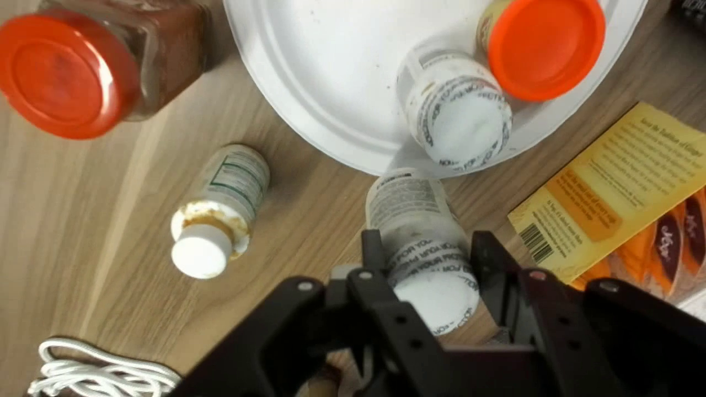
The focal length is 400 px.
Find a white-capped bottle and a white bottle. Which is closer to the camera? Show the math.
White-capped bottle: pixel (220, 204), depth ≈ 20.8 cm
White bottle: pixel (463, 121), depth ≈ 17.4 cm
Depths: 17.4 < 20.8
Closer to the camera: white bottle
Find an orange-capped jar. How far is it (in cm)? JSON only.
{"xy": [545, 44], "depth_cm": 18.6}
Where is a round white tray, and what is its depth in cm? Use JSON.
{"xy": [309, 72], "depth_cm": 23.6}
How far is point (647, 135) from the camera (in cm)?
23.7
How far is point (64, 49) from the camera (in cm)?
13.6
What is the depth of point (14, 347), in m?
0.379
